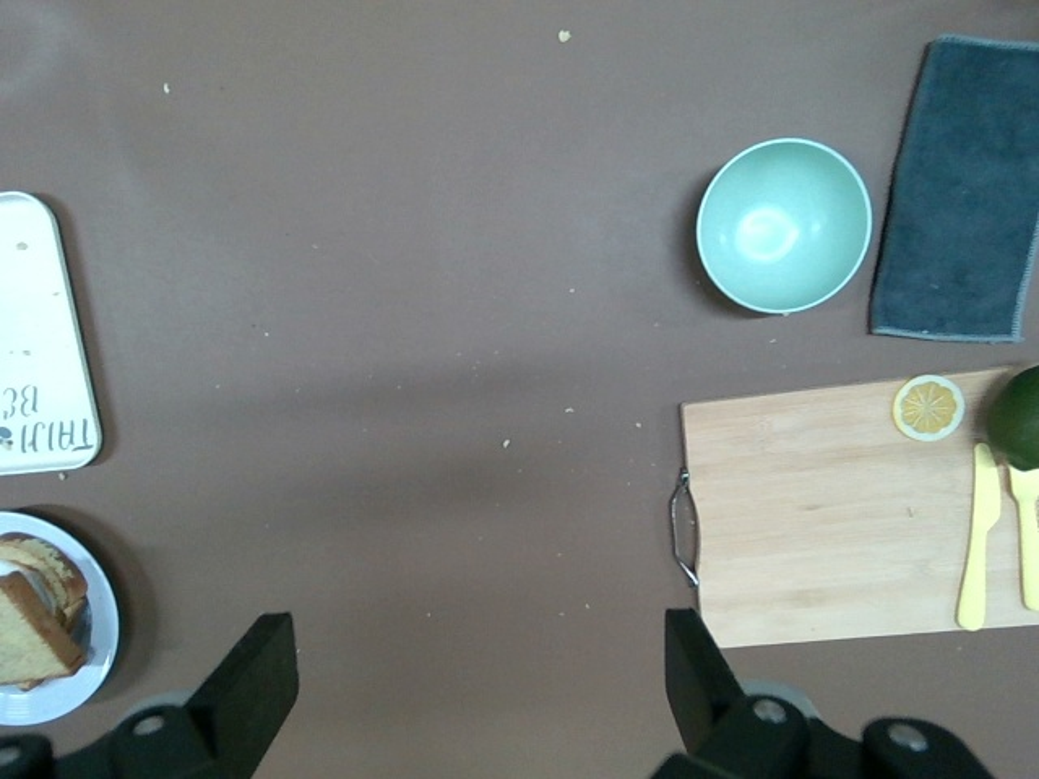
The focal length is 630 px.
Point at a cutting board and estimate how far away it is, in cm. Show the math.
Position in the image: (846, 513)
Opposite edges: (849, 386), (874, 635)
Apparent size = √((874 - 849)² + (635 - 386)²) = 250 px
Real size ≈ 23.5 cm
Distance from the camera = focal length × real size / apparent size = 630 × 23.5 / 250 = 59.2 cm
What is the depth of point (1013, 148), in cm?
50.9
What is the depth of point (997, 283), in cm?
52.6
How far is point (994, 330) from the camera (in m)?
0.532
